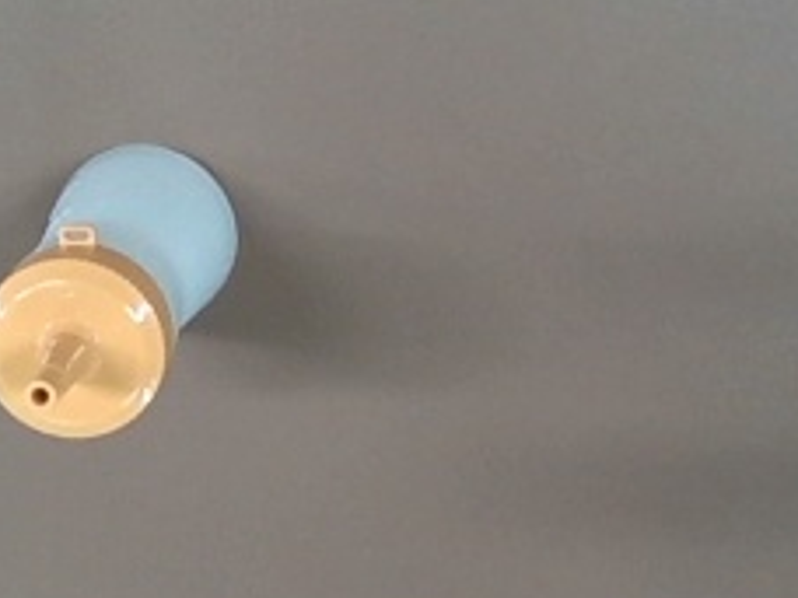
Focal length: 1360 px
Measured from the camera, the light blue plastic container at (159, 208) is 45 centimetres away.
